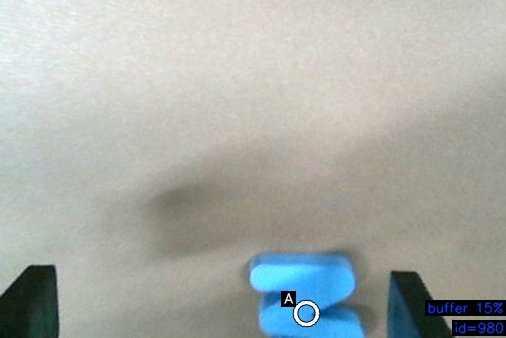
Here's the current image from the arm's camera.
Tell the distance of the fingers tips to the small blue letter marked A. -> 2.9 centimetres
